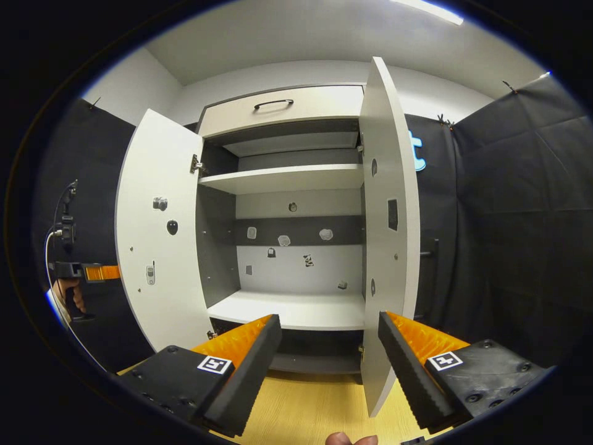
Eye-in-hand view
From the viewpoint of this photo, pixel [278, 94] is 13.5 centimetres away.
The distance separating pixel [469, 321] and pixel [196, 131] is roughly 42.7 centimetres.
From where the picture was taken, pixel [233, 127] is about 14.0 centimetres away.
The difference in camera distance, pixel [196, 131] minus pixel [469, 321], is -2.4 centimetres.
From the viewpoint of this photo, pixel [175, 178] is 12.2 centimetres away.
